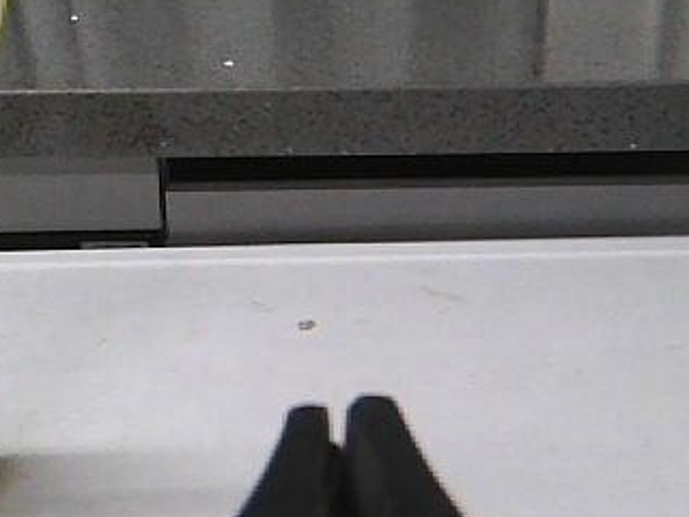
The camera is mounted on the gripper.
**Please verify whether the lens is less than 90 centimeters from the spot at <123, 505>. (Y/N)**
Y

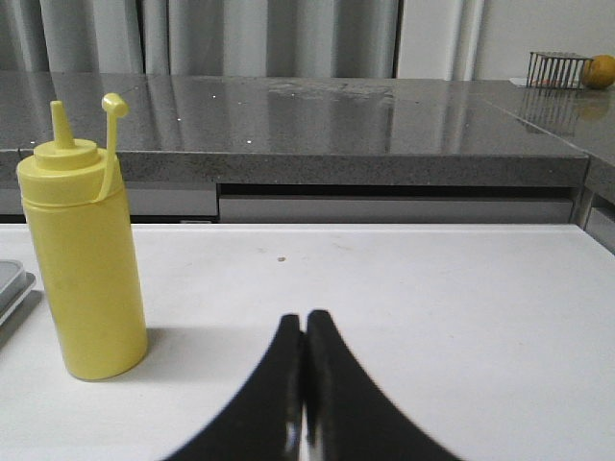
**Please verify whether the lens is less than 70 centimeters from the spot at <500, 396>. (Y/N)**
Y

